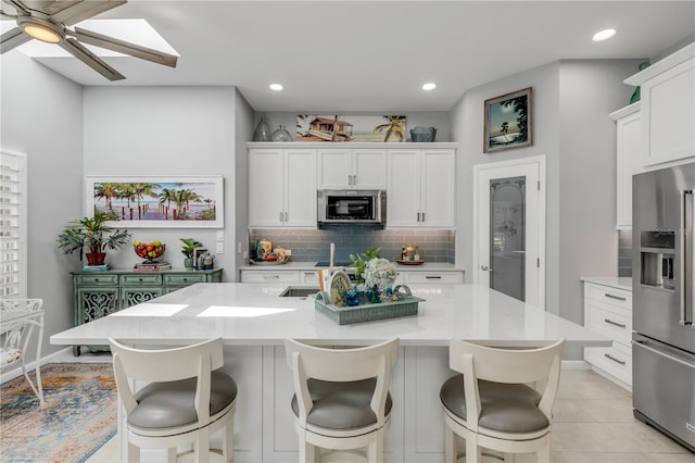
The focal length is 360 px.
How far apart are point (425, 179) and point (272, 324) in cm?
334

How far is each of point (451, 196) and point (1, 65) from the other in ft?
15.5

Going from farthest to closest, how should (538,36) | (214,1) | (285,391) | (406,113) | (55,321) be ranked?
(406,113), (55,321), (538,36), (214,1), (285,391)

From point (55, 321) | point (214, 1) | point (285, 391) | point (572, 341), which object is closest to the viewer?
point (572, 341)

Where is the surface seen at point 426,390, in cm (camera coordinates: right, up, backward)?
(42, -84, -188)

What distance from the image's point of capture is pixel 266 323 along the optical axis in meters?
1.80

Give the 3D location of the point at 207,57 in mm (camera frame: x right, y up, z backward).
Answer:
(-1312, 1638, -3344)

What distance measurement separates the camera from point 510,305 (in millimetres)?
2225

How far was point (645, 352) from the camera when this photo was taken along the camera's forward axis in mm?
2443

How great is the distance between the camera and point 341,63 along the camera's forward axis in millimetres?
3484

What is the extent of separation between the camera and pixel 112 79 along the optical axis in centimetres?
279

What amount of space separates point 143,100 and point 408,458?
435 cm

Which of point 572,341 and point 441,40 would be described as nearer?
point 572,341

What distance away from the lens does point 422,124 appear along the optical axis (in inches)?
194

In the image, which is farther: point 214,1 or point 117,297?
point 117,297

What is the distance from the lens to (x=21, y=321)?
8.44 feet

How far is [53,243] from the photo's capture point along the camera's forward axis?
3.68 meters

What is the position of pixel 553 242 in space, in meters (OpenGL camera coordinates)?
(2.02, -0.11, -3.49)

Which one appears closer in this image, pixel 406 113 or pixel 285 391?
pixel 285 391

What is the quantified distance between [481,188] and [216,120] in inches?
123

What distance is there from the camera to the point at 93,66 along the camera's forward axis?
8.50 feet

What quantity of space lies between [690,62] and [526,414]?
250 cm

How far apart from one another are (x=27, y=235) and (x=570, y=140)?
17.3ft
